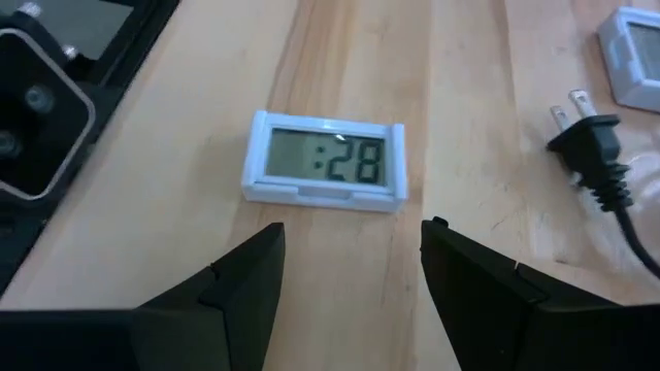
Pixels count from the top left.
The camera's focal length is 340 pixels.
the plug at (588, 139) lateral displacement relative to the gripper ... Right 3.9 inches
the white clock at (325, 161) vertical displacement from fingertip boresight, wrist camera ... Up 0.7 inches
fingertip-to-white clock at (325, 161) lateral offset ... Left 0.5 inches
the plug at (588, 139) observed depth ... 5.6 inches
tool tip to the white clock at (325, 161) along axis ... 1.3 inches
the plug at (588, 139) above/below tool axis (wrist cam) ... Up 0.9 inches
